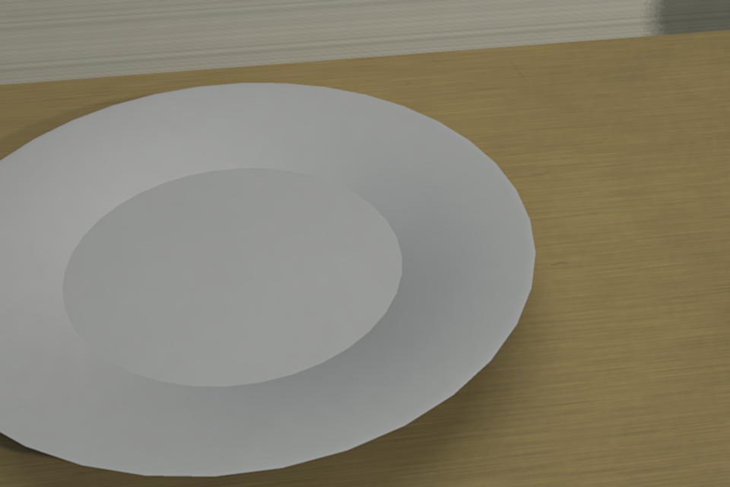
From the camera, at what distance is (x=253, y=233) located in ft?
1.146

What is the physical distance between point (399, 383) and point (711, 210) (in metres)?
0.150

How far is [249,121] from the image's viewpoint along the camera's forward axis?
0.392 meters

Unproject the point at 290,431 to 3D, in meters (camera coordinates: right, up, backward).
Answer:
(-0.020, -0.050, -0.267)

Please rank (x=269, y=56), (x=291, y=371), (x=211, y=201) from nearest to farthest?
(x=291, y=371)
(x=211, y=201)
(x=269, y=56)

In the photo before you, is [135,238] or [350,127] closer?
[135,238]

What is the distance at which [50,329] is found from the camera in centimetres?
30.9

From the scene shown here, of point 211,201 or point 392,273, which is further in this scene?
point 211,201

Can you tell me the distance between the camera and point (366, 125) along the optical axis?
1.265 feet

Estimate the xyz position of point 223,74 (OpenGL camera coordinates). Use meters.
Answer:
(-0.062, 0.074, -0.444)

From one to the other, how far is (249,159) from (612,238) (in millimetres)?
137

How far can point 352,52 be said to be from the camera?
0.609 meters

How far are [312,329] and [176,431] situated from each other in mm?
59

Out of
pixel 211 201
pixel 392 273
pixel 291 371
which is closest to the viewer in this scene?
pixel 291 371

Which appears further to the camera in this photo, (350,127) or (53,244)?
(350,127)

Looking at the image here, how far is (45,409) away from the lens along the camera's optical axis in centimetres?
27.5

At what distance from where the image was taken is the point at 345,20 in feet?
1.955

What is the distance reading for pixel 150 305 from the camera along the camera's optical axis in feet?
1.054

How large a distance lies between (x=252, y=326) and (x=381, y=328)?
0.040 meters

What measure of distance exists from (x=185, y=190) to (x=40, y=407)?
11.6cm

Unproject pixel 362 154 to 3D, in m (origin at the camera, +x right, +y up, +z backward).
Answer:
(-0.001, 0.033, -0.377)

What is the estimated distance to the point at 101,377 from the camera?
11.52 inches
